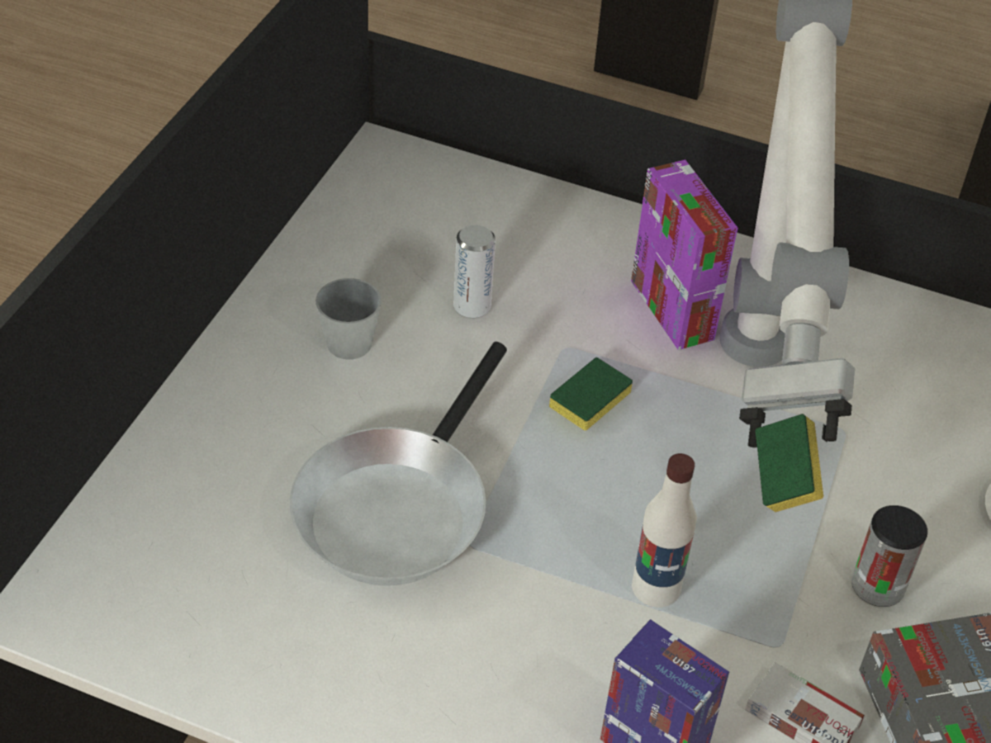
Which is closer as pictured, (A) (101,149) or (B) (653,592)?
(B) (653,592)

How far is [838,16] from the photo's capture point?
1.986 m

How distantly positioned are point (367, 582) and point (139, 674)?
285 mm

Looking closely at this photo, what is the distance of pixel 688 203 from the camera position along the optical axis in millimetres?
2163

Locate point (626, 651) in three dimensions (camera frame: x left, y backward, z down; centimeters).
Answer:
(-13.8, -172.3, 29.5)

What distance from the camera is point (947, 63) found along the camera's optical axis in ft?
13.563

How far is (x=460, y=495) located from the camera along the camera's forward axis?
2056mm

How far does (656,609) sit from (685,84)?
223.0 cm

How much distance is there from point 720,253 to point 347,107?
66.9cm

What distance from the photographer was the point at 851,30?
421.4 centimetres

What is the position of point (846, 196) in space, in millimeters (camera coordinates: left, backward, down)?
(-509, -2370, -253)

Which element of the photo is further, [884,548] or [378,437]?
[378,437]

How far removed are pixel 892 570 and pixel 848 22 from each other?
0.663 m

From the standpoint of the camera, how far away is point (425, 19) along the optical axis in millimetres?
4152

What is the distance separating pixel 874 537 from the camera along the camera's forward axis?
1.913 m

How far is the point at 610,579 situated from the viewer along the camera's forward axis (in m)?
1.989

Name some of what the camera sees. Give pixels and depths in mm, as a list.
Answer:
- pan (393, 496): 2059 mm
- box (683, 253): 2174 mm

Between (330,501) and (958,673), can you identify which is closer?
(958,673)
